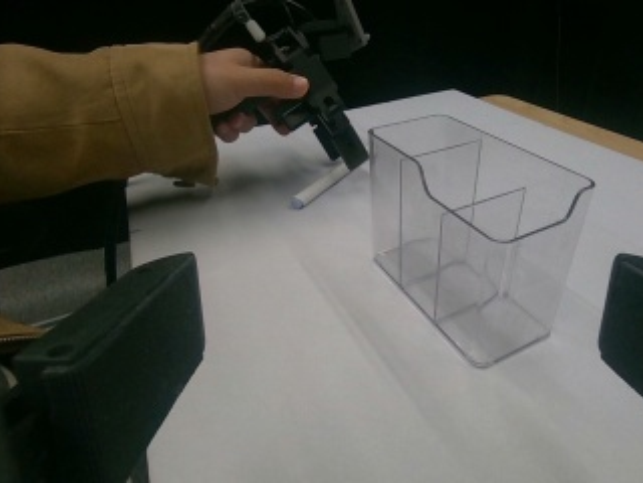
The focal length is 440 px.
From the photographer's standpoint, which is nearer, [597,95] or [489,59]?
[489,59]

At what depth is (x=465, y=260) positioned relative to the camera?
21.6 centimetres

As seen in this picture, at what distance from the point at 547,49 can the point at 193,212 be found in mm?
1567

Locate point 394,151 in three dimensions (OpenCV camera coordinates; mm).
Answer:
(43, -52, 250)

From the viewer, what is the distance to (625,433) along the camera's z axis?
201mm

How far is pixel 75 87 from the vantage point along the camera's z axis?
1.114ft

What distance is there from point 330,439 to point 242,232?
209 millimetres

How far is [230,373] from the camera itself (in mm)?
252

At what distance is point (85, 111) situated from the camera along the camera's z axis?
34.3 cm

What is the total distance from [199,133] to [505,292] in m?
0.28

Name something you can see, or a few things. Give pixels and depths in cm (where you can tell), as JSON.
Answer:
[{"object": "box", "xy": [479, 230]}, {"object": "pen", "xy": [324, 186], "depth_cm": 43.1}, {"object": "tan sleeve", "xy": [69, 111], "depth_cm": 34.0}]

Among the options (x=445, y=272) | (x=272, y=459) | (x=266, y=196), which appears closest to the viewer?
(x=272, y=459)

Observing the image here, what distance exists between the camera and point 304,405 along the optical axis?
230 mm

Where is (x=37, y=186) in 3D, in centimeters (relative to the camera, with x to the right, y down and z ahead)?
(-22.3, -4.4, 35.8)

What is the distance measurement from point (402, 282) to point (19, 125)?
29.8cm

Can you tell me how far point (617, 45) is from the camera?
5.259 feet

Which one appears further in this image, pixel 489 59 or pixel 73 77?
pixel 489 59

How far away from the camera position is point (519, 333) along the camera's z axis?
23.6 centimetres
